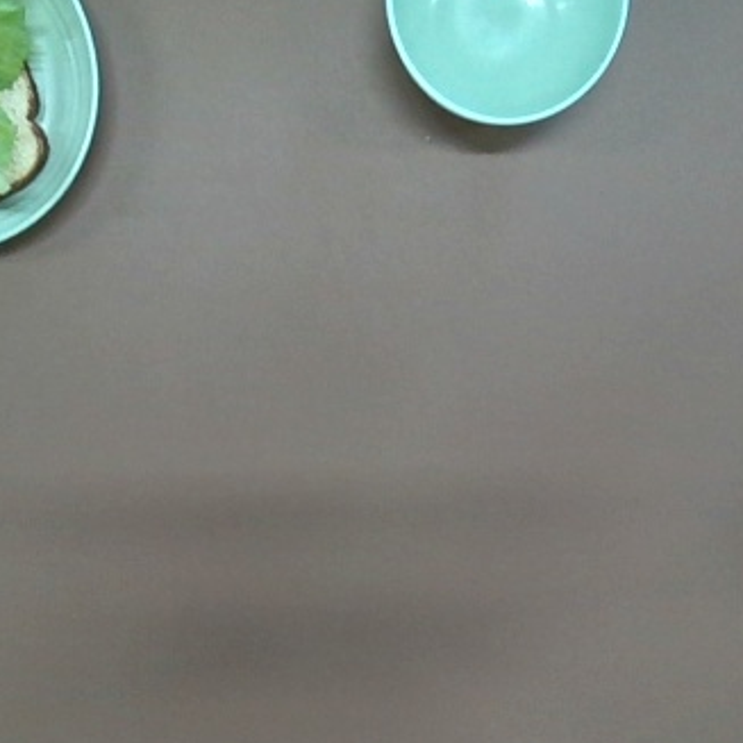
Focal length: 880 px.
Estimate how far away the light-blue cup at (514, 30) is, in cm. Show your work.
Physical size: about 12.9 cm
Endpoints: (391, 30), (623, 30)
Size in pixels = 623 - 391 = 232 px
Distance = focal length * physical size / size in pixels = 880 * 12.9 / 232 = 48.9 cm
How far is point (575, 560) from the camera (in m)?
0.600
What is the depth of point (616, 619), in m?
0.611
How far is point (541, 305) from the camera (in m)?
0.564
